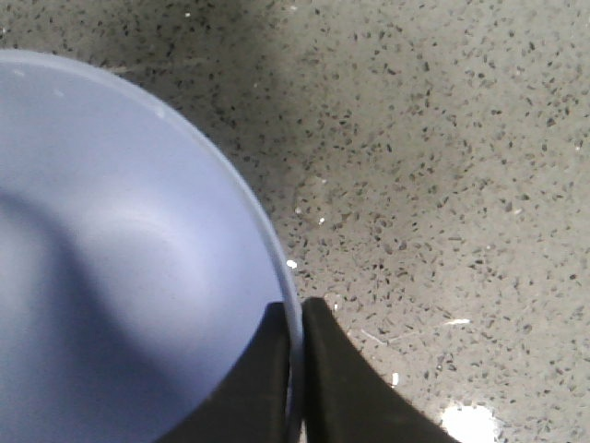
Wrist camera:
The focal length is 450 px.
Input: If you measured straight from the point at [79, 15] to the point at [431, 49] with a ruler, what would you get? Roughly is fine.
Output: ~140 millimeters.
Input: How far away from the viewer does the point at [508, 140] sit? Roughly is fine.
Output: ~169 millimeters.
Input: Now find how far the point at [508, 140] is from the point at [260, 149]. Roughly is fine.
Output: ~93 millimeters.
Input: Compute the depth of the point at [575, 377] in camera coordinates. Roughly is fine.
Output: ~166 millimeters.
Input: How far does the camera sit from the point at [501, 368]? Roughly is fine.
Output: ~168 millimeters.
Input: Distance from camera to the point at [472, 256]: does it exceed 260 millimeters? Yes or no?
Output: No.
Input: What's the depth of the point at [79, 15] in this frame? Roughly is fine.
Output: ~184 millimeters.
